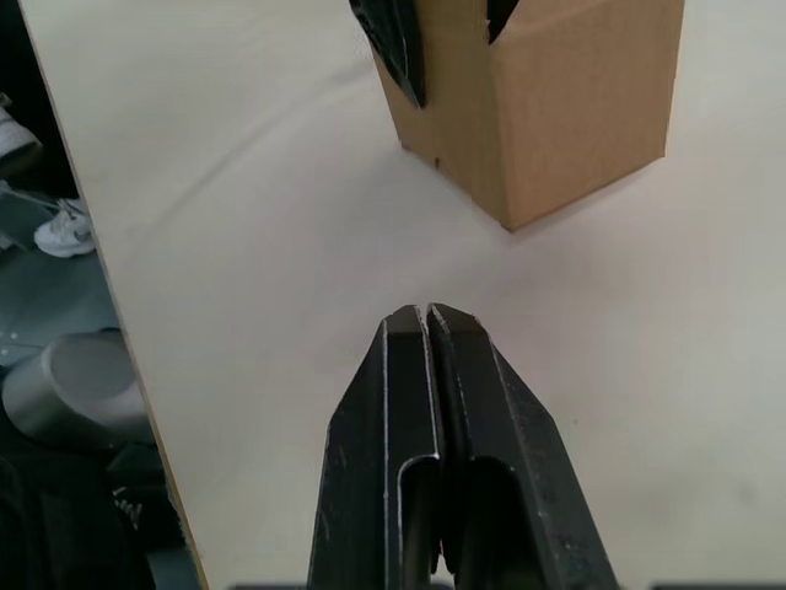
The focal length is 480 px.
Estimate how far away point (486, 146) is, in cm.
16.2
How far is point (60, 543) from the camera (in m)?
0.25
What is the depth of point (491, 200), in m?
0.18
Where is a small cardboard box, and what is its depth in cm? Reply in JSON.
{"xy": [547, 101], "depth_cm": 14.8}
